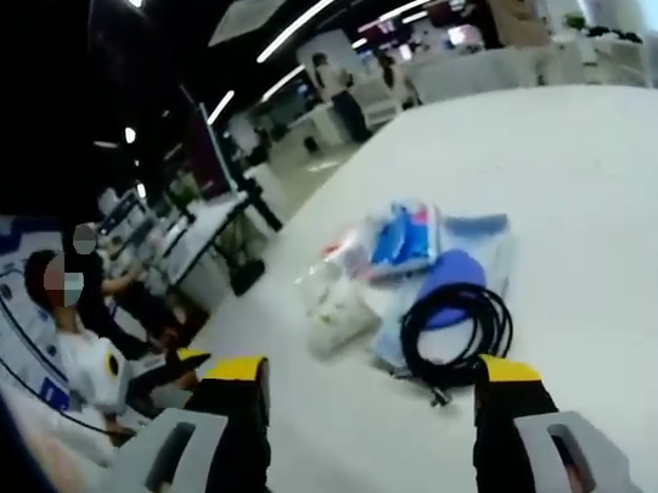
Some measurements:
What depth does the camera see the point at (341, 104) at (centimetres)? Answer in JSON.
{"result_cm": 320.2}
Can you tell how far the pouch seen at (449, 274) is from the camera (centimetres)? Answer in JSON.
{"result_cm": 27.5}
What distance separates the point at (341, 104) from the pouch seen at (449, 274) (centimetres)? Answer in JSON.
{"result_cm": 355.4}
